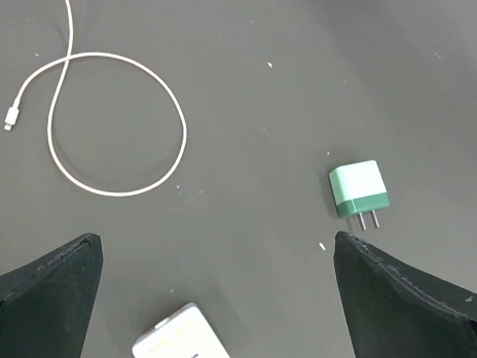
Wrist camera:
Question: Give the pixel coordinates of the small charger.
Answer: x=360, y=190

